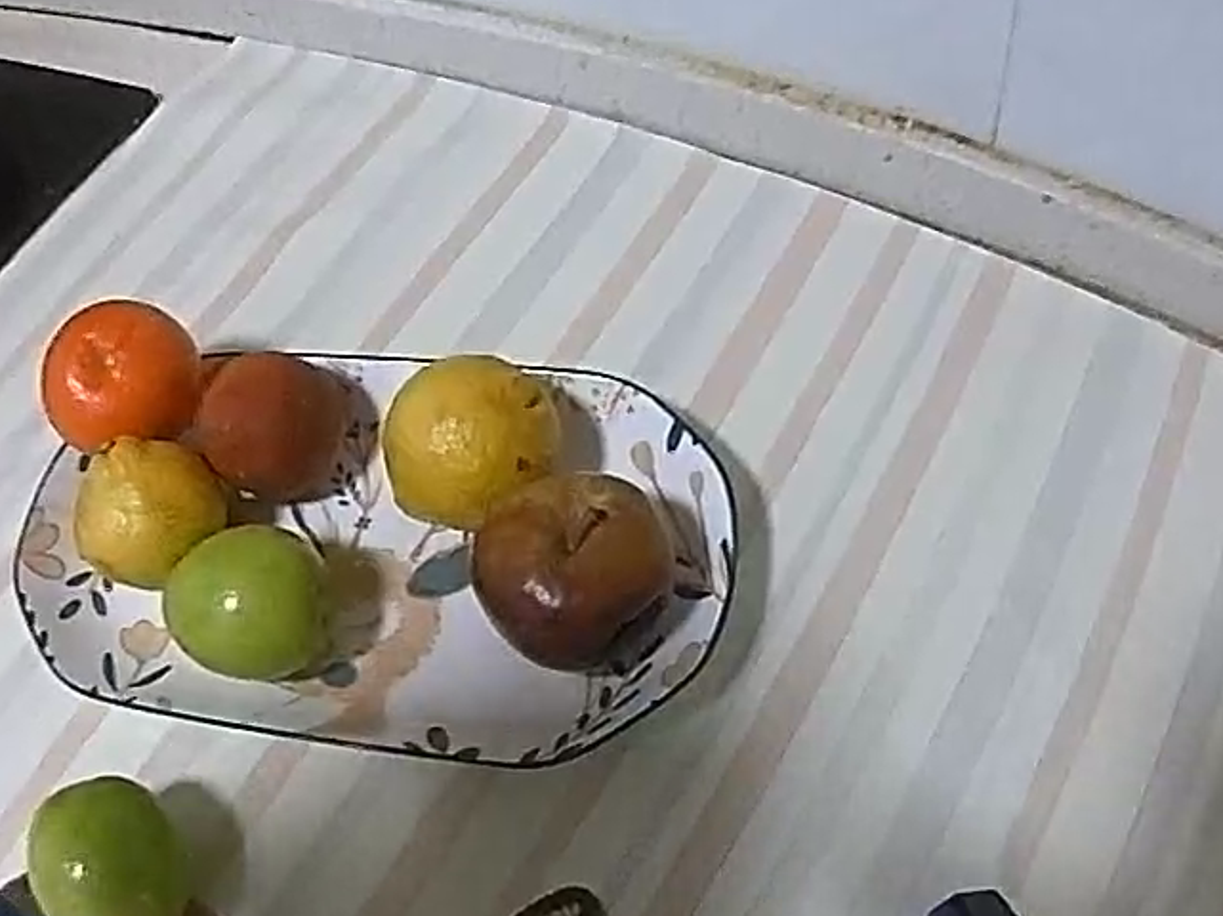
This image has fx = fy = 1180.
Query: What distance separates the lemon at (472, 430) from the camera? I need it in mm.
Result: 392 millimeters.
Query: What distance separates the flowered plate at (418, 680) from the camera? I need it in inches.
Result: 16.2 inches.
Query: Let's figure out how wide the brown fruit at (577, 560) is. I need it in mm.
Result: 62 millimeters.
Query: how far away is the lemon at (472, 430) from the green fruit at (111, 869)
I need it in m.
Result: 0.186 meters.
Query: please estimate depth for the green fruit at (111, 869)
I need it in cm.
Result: 35.8 centimeters.
